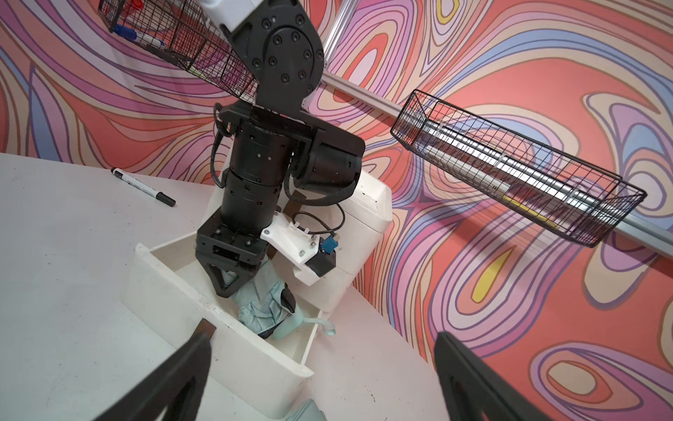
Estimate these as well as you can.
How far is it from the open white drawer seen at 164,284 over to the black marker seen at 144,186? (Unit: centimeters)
34.8
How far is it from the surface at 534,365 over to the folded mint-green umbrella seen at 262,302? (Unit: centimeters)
58.5
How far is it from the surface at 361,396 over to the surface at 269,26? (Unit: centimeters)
47.8
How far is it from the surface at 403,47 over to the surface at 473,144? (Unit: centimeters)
35.4
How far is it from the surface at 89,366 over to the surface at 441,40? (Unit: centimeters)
89.4
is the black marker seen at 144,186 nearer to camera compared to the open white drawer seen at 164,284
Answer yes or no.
no
